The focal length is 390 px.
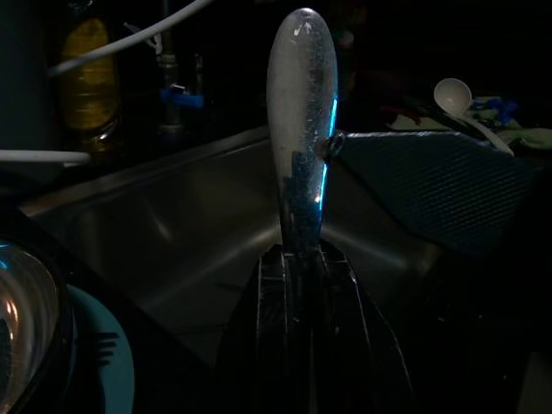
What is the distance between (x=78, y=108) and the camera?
0.480m

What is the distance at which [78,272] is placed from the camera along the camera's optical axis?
0.296m

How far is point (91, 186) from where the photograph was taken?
454mm

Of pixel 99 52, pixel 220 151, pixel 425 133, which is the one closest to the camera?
pixel 425 133

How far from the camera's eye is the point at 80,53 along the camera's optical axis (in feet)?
1.515

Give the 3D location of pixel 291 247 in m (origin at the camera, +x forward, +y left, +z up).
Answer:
(0.102, -0.004, -0.010)

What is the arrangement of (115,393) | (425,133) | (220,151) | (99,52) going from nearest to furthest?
(425,133)
(115,393)
(99,52)
(220,151)

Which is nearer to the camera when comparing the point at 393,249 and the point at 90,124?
the point at 90,124

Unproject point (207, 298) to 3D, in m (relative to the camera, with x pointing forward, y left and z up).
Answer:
(0.578, 0.101, -0.136)

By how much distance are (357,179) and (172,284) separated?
1.732 ft

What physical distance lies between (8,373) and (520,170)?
19.9cm

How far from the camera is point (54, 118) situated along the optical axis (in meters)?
0.414

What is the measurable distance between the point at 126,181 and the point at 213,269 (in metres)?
0.214

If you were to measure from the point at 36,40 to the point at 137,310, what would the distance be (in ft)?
0.959

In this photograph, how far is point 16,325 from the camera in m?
0.174

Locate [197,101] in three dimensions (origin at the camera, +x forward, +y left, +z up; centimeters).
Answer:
(54.3, 11.0, 14.7)

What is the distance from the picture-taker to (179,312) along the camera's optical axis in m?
0.549

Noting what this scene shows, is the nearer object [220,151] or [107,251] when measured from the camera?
[107,251]

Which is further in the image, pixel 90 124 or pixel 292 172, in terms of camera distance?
pixel 90 124

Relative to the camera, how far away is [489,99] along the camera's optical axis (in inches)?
28.54

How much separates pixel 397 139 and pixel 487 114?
0.718m

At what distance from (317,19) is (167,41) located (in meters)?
0.486

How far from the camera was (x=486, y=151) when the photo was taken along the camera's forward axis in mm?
100
